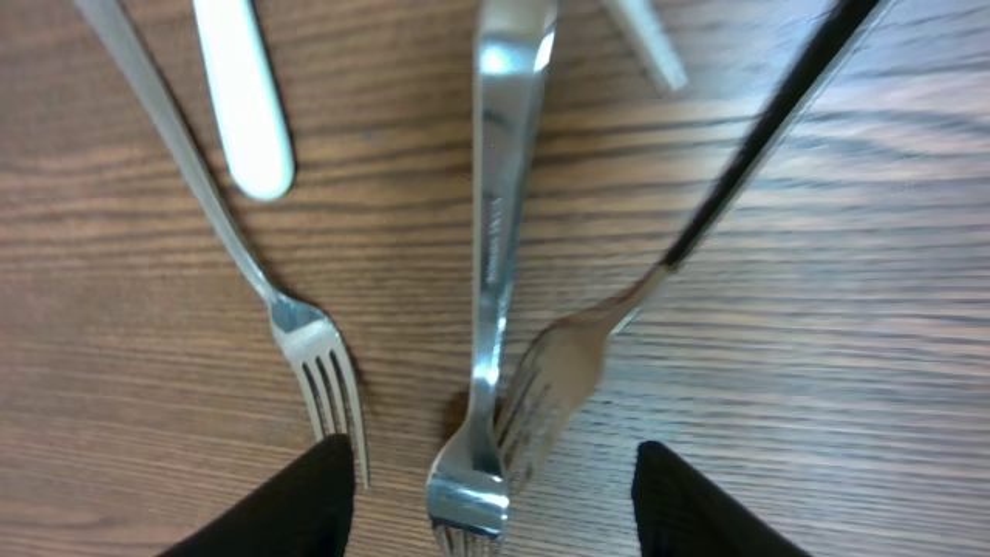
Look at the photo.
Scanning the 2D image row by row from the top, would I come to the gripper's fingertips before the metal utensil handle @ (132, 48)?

no

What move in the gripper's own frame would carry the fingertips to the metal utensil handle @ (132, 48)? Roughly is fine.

left by 0.11 m, up by 0.07 m, forward by 0.10 m

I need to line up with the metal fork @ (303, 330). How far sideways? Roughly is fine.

left by 0.06 m

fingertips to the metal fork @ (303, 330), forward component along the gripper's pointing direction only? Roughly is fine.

0.07 m

